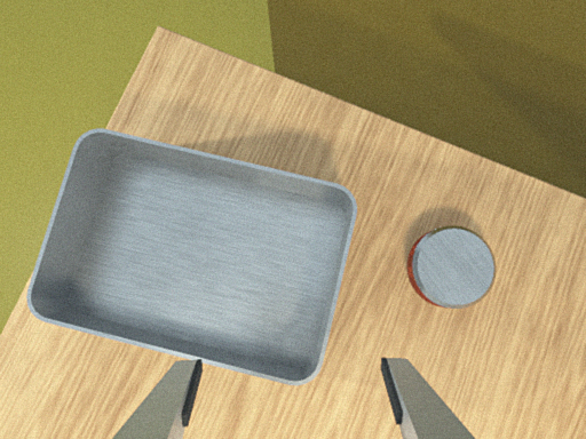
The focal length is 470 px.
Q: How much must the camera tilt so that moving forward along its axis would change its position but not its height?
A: 82°
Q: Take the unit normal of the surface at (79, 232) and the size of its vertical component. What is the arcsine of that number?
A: 0°
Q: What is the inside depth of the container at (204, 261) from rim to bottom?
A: 73 mm
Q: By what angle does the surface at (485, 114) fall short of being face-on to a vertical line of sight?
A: 90°
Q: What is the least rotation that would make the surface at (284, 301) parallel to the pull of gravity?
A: 90°
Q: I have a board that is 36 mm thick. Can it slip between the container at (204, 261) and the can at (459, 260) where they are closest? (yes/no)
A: Yes
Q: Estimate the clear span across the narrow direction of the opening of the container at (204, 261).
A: 182 mm
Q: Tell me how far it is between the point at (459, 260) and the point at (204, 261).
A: 268 mm
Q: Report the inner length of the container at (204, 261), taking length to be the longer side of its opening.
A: 273 mm
